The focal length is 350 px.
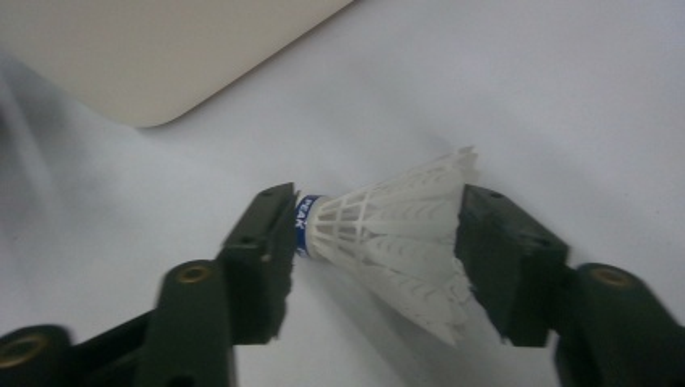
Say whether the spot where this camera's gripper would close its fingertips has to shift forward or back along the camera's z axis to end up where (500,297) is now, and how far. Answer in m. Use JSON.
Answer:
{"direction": "back", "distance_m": 0.037}

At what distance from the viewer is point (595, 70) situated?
16.9 centimetres

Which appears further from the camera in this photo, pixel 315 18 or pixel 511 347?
pixel 315 18

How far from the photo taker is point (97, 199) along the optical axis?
0.177m

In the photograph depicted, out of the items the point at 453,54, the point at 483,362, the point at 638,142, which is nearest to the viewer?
the point at 483,362

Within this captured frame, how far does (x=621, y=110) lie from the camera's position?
0.524ft

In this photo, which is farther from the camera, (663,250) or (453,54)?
(453,54)

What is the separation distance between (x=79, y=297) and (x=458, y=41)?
0.224 metres

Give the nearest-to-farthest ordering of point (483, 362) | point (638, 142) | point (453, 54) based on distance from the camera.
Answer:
point (483, 362), point (638, 142), point (453, 54)

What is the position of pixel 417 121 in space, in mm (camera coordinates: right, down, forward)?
(37, -35, 171)

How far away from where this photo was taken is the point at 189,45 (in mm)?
153

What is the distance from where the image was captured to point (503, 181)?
0.508 ft

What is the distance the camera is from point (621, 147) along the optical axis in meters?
0.154

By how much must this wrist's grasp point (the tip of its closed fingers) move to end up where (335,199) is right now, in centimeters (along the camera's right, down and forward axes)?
(-1.1, -0.4, 0.9)

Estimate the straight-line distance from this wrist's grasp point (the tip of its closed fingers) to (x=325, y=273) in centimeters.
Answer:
4.9

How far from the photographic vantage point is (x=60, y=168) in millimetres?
187

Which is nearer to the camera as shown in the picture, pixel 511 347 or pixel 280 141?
pixel 511 347

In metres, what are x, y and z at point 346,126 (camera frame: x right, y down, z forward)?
(0.002, -0.033, 0.175)

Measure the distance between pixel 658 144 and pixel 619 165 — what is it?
0.065ft

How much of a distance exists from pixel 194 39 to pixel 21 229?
0.132 metres

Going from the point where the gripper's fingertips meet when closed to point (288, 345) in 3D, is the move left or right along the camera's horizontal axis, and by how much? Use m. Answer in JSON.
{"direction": "left", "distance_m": 0.030}

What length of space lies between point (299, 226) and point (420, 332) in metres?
0.064

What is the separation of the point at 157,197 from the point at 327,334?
10.7 cm

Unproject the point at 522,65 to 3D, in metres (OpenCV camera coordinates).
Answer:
(0.091, -0.064, 0.175)

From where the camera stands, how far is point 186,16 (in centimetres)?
14.2

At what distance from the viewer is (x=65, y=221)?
0.175m

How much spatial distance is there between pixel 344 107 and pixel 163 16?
0.285 ft
